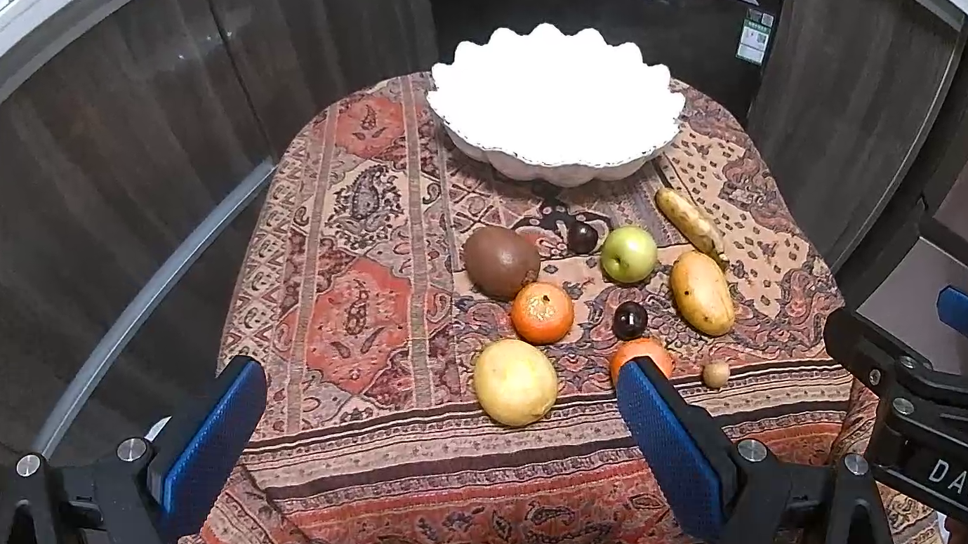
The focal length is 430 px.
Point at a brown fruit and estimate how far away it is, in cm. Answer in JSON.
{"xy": [502, 262], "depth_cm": 32.8}
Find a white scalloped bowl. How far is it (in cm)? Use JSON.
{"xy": [553, 107], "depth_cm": 50.6}
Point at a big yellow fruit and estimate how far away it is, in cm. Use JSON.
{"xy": [514, 375], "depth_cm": 26.3}
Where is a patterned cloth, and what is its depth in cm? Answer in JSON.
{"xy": [374, 502], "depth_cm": 25.4}
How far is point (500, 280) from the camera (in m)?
0.328
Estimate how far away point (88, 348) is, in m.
0.403
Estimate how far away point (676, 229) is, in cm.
37.6
